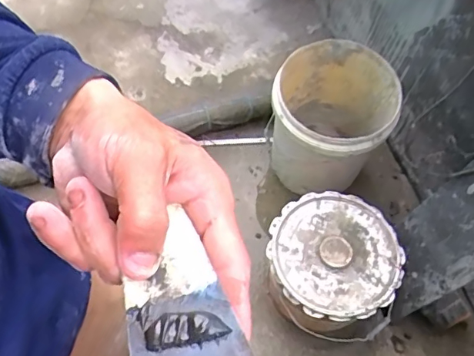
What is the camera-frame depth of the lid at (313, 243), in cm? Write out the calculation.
Opposite edges: (266, 256), (405, 257)
Physical span parallel to the image plane ≈ 32.1 cm
Span in pixels = √((405 − 266)² + (257 − 256)²) = 139 px
Focal length ≈ 490 px
Depth = focal length × physical span / span in pixels = 490 × 32.1 / 139 = 113.2 cm
